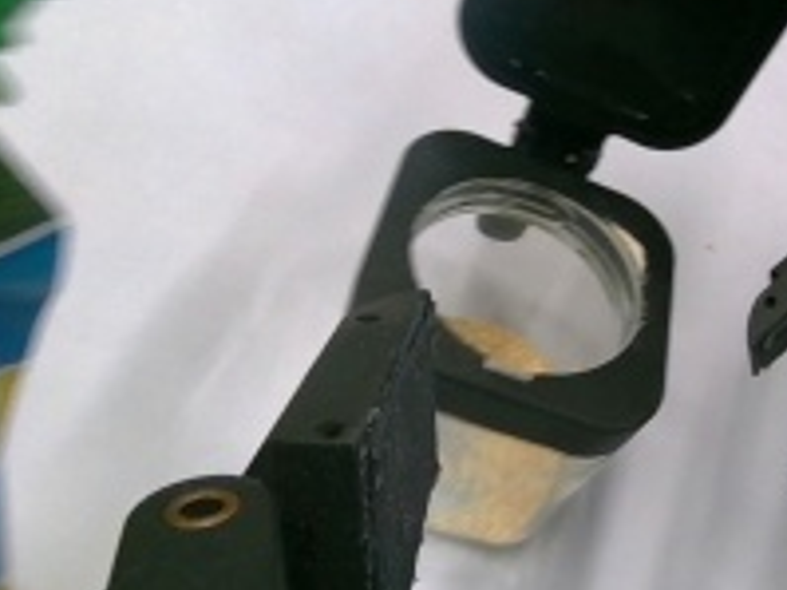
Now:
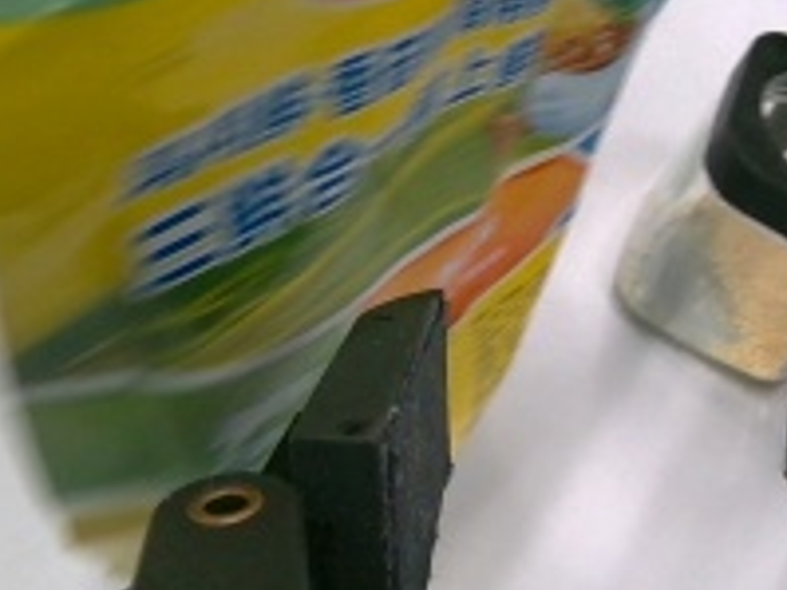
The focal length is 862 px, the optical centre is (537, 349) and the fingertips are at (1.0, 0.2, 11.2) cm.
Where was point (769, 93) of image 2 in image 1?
[434, 212]
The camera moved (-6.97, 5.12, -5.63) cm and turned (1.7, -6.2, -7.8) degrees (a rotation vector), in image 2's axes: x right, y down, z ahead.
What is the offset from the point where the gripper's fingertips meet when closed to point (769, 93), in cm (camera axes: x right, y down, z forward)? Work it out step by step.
Same point in image 1: (434, 212)
Lens distortion: small
Without the rotation = (434, 212) rotated by (-1.7, 6.2, 7.8) degrees = (545, 233)
Parallax in x = 545 - 769 = -224 px
Pixels from centre = 545 - 537 = 8 px
Depth = (focal length × move right - pixels from centre × move ahead) / parallax = (862 × (-6.97) - 8 × (-5.63)) / (-224) = (-6008.14 - (-45.04)) / (-224) = -5963.1 / (-224) = 26.6 cm
Right of the camera = (x - centre x) × depth / focal length = (769 - 537) × 26.6 / 862 = 7.2 cm
Down from the camera = (y - centre y) × depth / focal length = (93 - 349) × 26.6 / 862 = -7.9 cm
From the fingertips = (right, down, depth) - fingertips = (7.2, -7.9, 26.6) - (1.0, 0.2, 11.2) = (6.2, -8.1, 15.4) cm
Is that point where the fingertips would close? no
